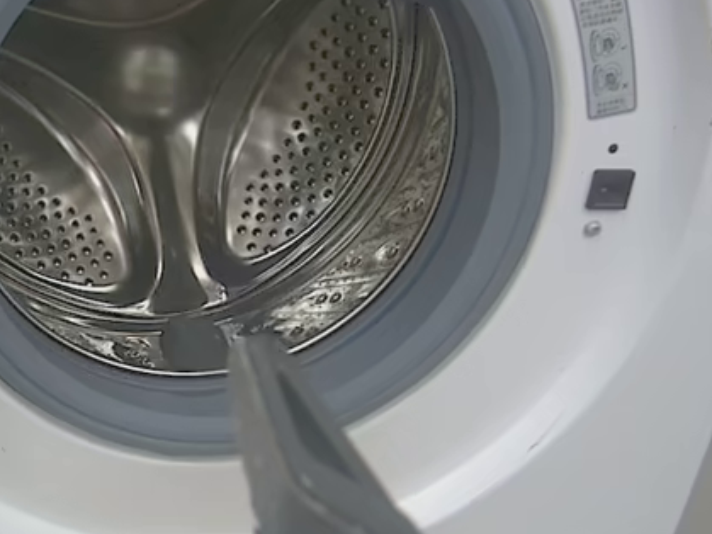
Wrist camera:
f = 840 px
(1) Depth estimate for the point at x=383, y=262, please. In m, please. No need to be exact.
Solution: 0.54 metres.
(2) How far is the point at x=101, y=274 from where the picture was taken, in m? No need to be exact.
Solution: 0.83 metres.
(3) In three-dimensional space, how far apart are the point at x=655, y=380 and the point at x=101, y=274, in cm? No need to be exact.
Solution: 51 centimetres.
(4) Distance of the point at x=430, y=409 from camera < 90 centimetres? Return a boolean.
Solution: True
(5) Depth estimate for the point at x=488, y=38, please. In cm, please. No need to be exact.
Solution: 46 centimetres.
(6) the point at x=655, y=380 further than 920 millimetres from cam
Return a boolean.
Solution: False
